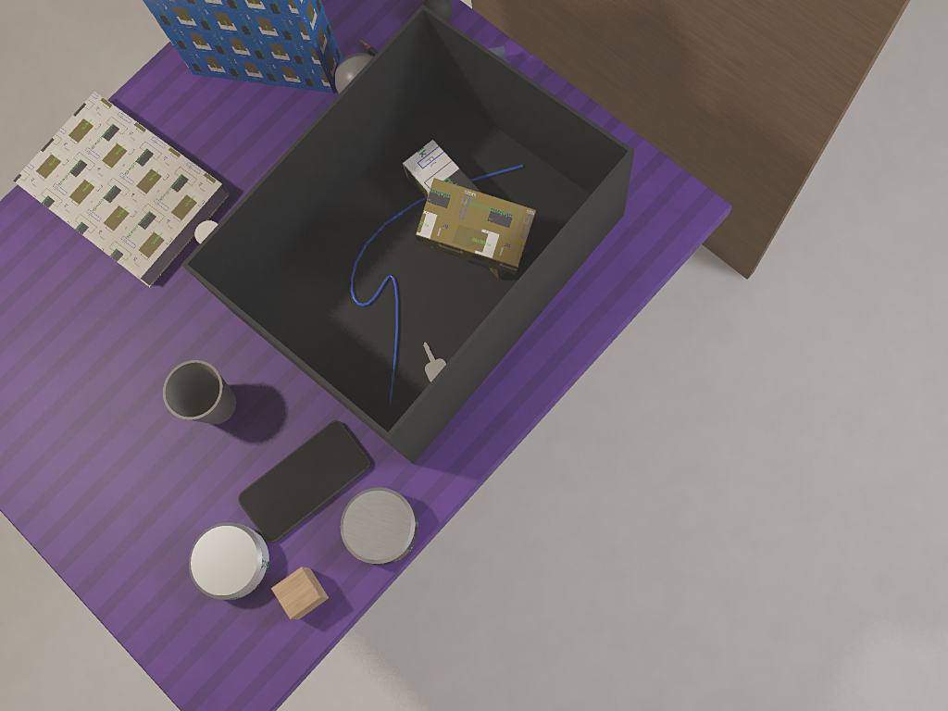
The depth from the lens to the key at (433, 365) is 1.133 m.
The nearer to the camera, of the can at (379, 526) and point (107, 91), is the can at (379, 526).
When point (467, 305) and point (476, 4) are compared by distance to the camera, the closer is point (467, 305).
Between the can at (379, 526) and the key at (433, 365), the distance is 0.203 m.
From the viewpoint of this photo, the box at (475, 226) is 1.040 m away.
